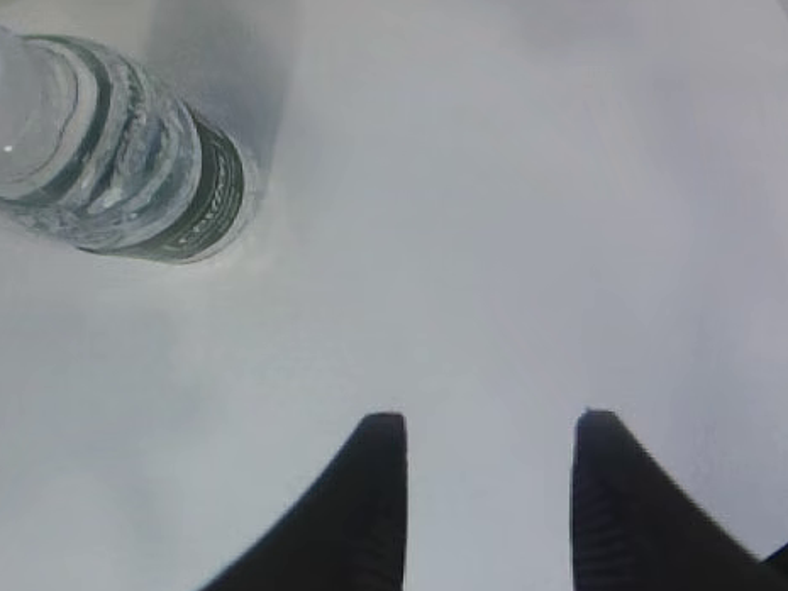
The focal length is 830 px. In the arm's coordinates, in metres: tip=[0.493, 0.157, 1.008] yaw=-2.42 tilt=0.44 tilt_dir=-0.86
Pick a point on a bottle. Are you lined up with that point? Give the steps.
Bottle: at (56, 127)
Going straight down, the gripper lands at: (477, 366)
Error right in the image ≈ -0.110 m
Error up in the image ≈ 0.070 m
Image right, in the arm's axes = (cos(yaw), sin(yaw)) = (cos(-2.42), sin(-2.42)) = (-0.751, -0.661)
Image up, in the arm's axes = (-sin(yaw), cos(yaw)) = (0.661, -0.751)
Move = error right × image right + error up × image up = -0.110 × (-0.751, -0.661) + 0.070 × (0.661, -0.751) = (0.129, 0.020) m
New position = tip + move = (0.493, 0.157) + (0.129, 0.020) = (0.622, 0.177) m
Length of the move = √(0.129² + 0.020²) = 0.131 m
Lined up (within 0.02 m)? 0.131 ≥ 0.02, so no
